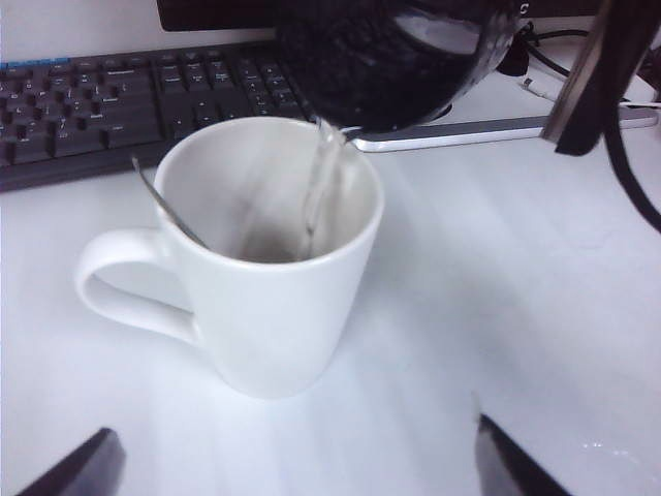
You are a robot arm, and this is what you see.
Which is farther from the spot the photo was taken from, pixel (625, 453) or the thin stream near (322, 187)?
=> pixel (625, 453)
Which is farther from the spot the photo was taken from, pixel (152, 128) or pixel (484, 381)?
=> pixel (152, 128)
Which is farther from the spot the photo was taken from, pixel (103, 321) or pixel (271, 173)?
=> pixel (103, 321)
